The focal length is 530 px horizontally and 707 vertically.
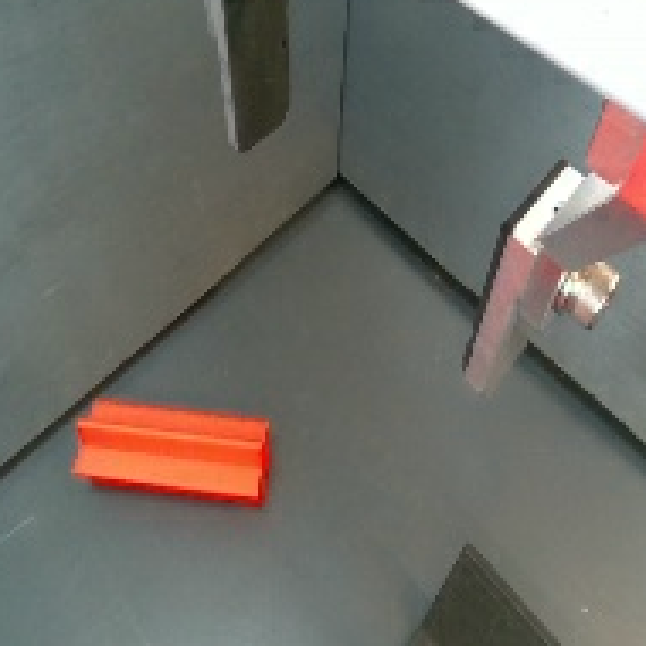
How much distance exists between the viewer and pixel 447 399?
1.077 ft

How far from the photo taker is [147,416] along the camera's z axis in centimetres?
29.6

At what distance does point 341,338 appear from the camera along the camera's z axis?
1.147 ft

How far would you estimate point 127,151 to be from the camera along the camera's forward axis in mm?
329

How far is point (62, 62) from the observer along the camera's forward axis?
1.013 ft

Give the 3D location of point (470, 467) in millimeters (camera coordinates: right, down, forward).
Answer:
(86, 63, 307)

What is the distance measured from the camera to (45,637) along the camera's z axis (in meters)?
0.264

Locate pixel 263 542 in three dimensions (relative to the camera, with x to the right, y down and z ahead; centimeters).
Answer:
(-3.2, 8.9, 28.7)

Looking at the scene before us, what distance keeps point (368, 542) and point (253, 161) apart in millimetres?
207

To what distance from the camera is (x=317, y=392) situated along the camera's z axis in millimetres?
331

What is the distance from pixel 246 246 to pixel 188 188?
4.9cm

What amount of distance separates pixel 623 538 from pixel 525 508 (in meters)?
0.053

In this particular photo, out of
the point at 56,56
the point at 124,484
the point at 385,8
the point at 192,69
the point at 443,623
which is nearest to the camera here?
the point at 443,623

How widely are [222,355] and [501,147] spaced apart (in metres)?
0.207

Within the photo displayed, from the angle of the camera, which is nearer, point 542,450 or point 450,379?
point 542,450

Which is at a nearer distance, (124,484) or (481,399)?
(124,484)

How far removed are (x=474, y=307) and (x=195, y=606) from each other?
8.82 inches

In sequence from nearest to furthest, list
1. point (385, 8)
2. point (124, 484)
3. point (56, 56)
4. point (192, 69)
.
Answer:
point (124, 484) < point (56, 56) < point (192, 69) < point (385, 8)

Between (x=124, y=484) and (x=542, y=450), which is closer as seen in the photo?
(x=124, y=484)

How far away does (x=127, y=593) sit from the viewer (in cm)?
27.4

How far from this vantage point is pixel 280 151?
0.383 metres

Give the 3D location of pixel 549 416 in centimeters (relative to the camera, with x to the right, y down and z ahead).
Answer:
(13.8, 4.3, 32.2)

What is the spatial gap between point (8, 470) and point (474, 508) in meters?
0.267
